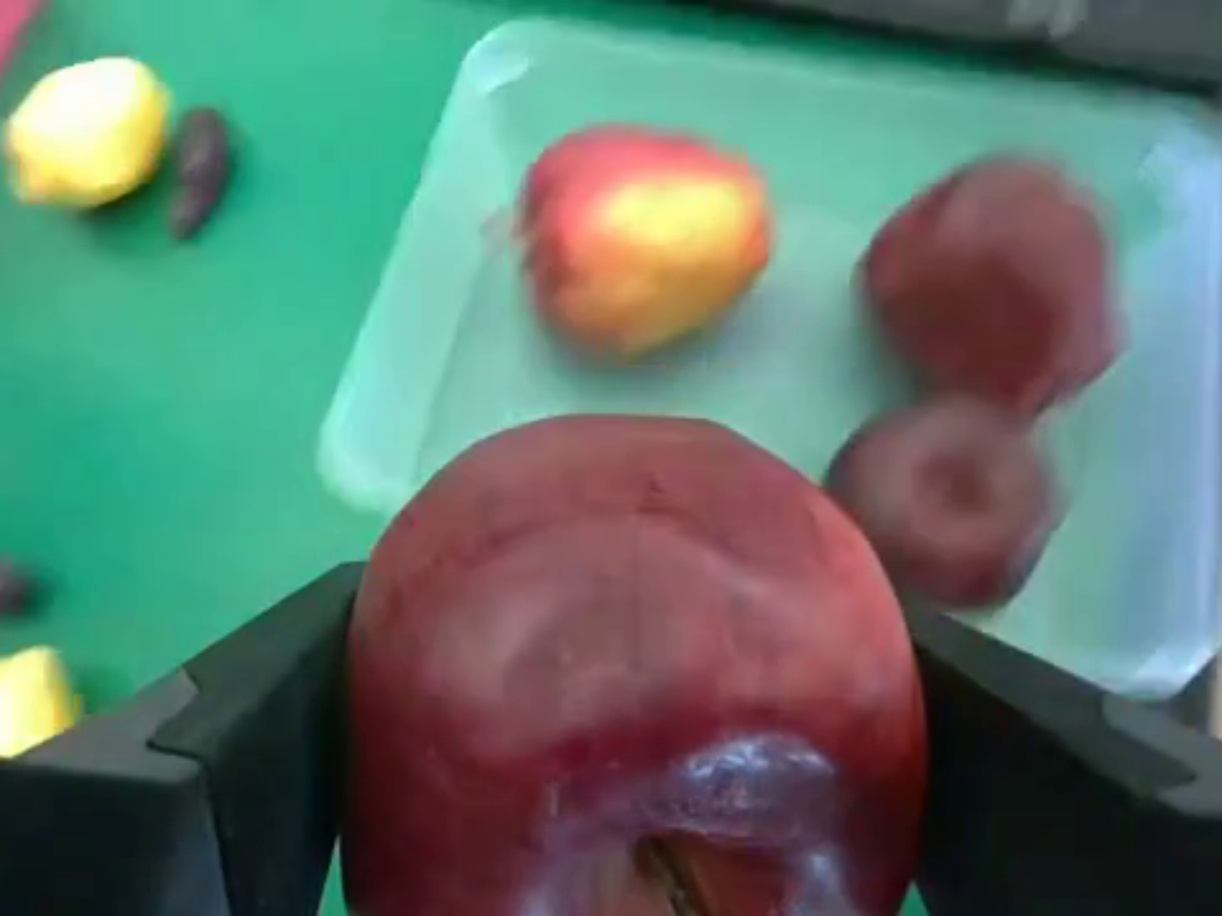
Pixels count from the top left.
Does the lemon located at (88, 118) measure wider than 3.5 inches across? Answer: no
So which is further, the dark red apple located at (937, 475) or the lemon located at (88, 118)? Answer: the lemon
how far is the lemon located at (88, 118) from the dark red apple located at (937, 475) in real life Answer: 13.9 inches
